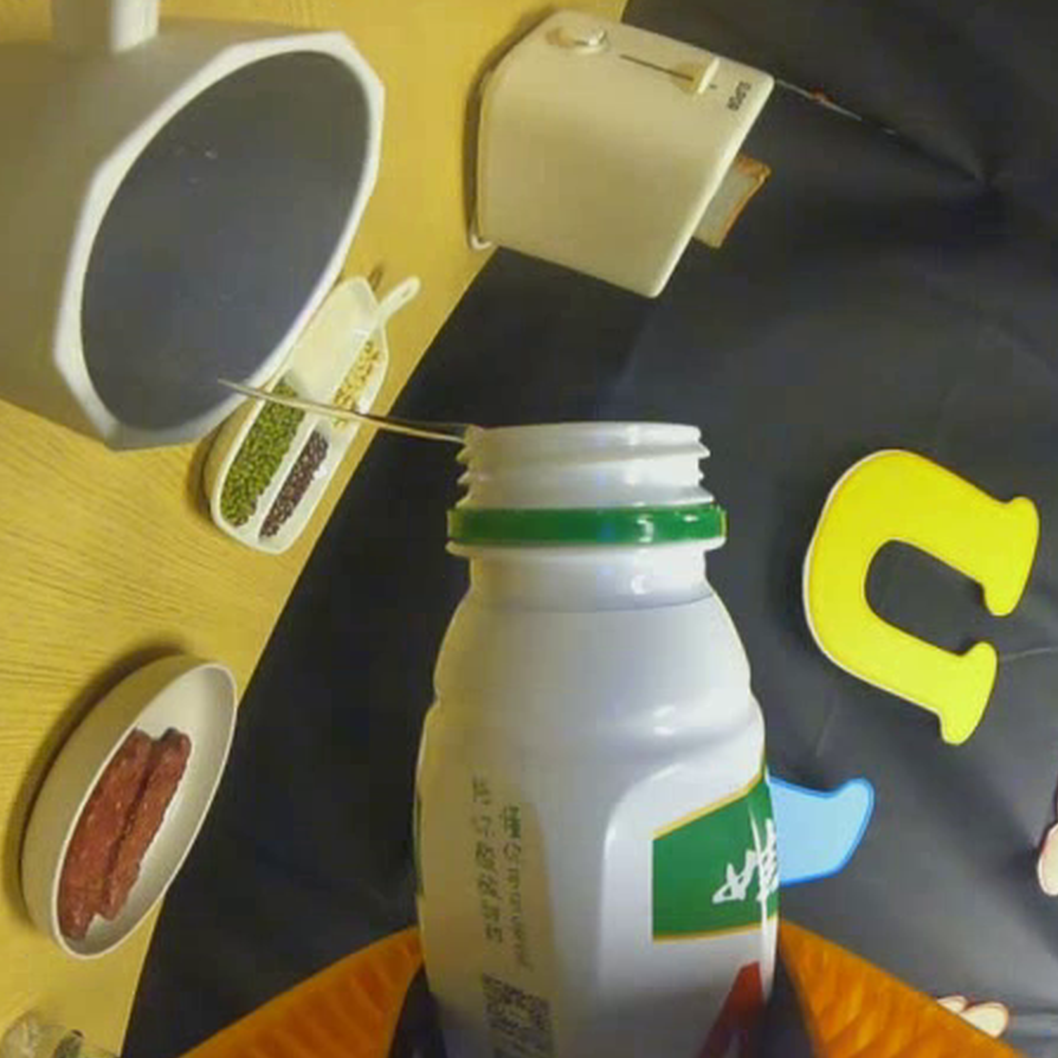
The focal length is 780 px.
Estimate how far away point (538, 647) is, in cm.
9.5
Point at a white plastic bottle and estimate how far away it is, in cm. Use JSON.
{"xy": [590, 751], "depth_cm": 9.1}
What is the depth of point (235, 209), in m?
0.12
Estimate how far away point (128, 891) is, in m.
0.39
